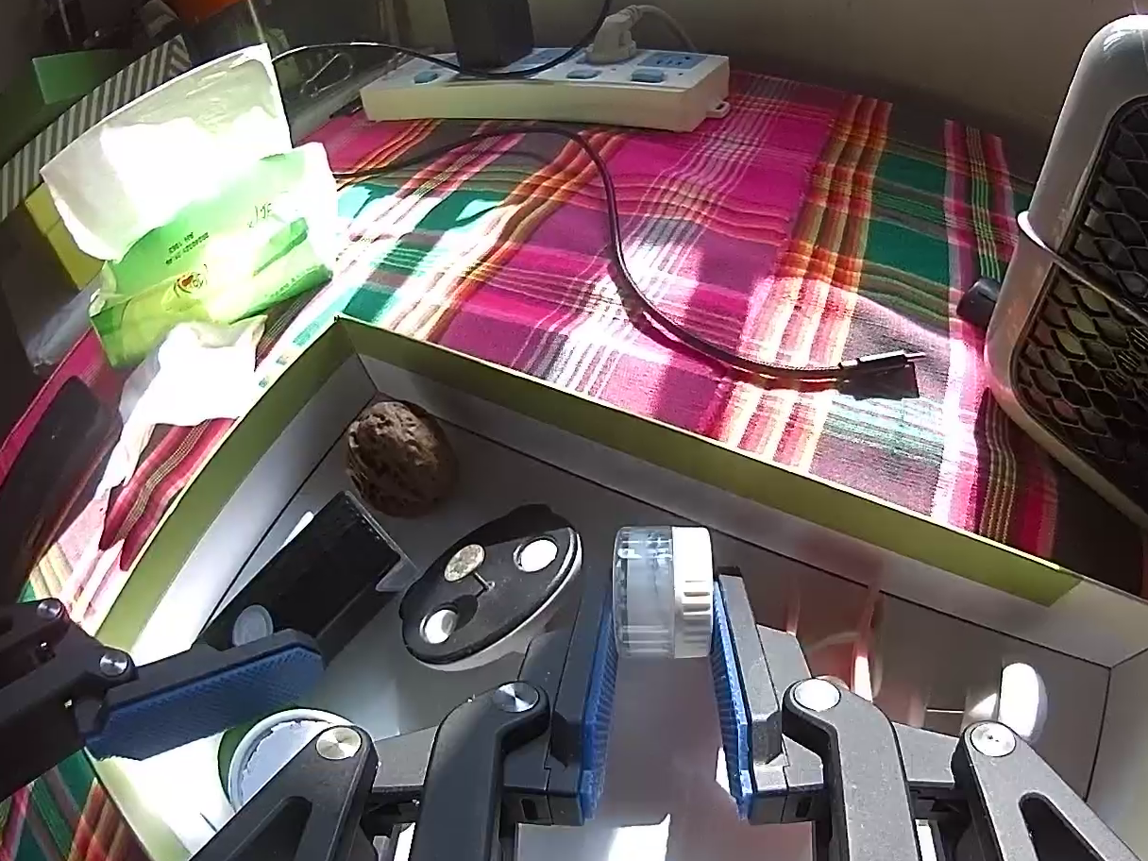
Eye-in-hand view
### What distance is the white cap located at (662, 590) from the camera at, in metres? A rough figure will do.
It's about 0.10m away.

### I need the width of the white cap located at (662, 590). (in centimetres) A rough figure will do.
The white cap located at (662, 590): about 2cm.

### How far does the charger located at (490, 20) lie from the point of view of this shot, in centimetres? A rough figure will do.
Around 28cm.

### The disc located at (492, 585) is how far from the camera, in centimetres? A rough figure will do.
Maybe 12cm.

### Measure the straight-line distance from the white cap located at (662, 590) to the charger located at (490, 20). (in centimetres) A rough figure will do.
Just about 35cm.

